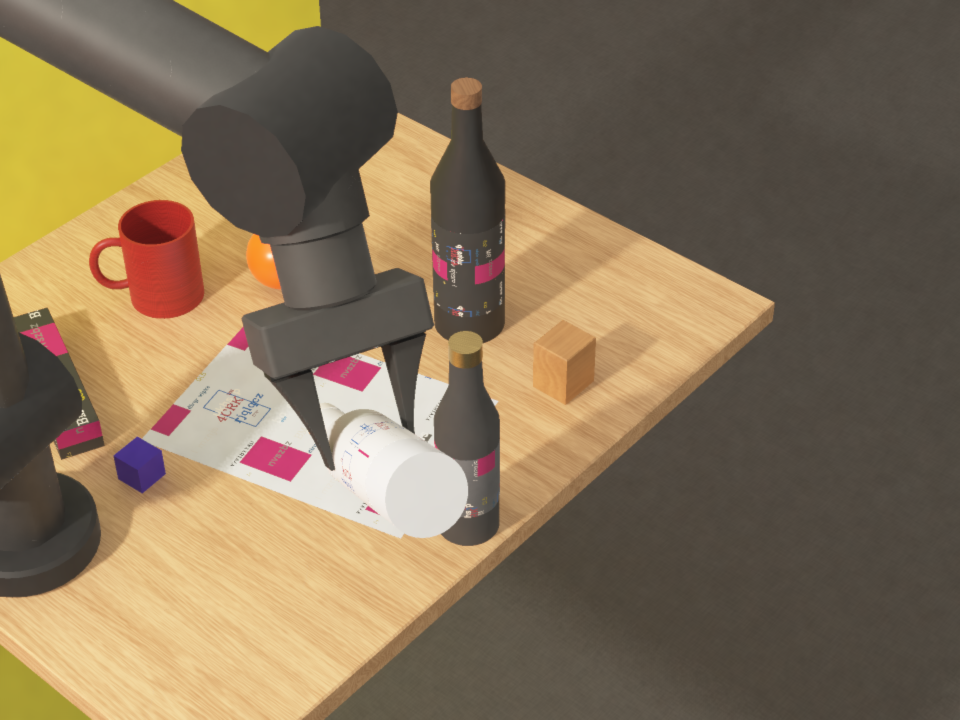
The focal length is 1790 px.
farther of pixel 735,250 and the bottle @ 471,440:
pixel 735,250
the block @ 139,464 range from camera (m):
1.7
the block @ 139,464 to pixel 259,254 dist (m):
0.3
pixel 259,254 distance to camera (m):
1.9
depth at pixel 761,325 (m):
1.9
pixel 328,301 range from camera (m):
1.2
